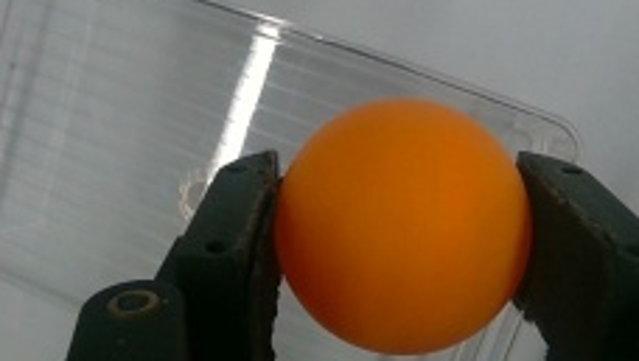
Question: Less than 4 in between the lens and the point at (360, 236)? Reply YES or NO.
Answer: YES.

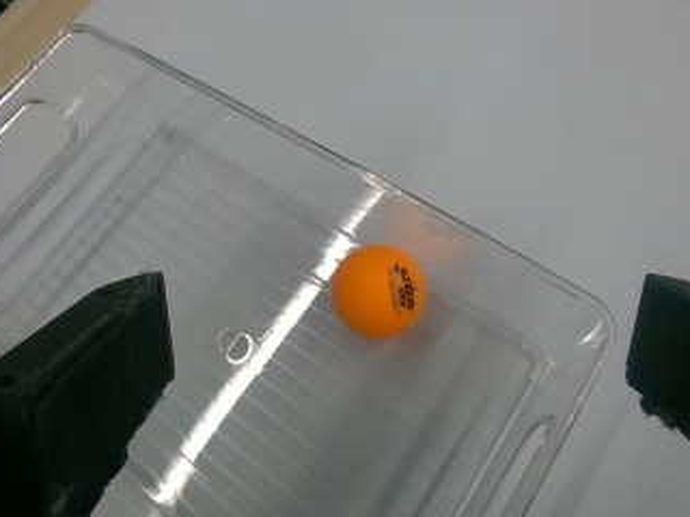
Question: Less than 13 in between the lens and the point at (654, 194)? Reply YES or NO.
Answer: YES.

